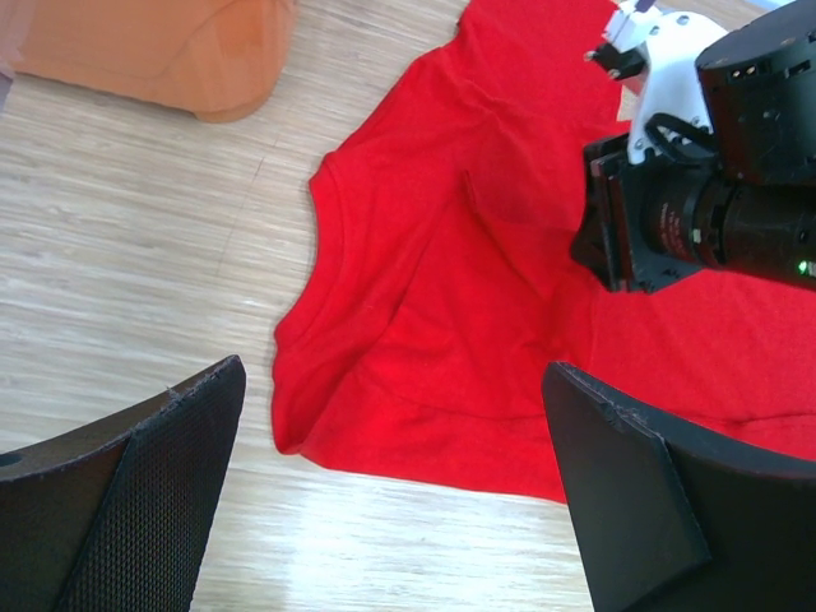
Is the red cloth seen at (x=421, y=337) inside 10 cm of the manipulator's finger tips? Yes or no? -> no
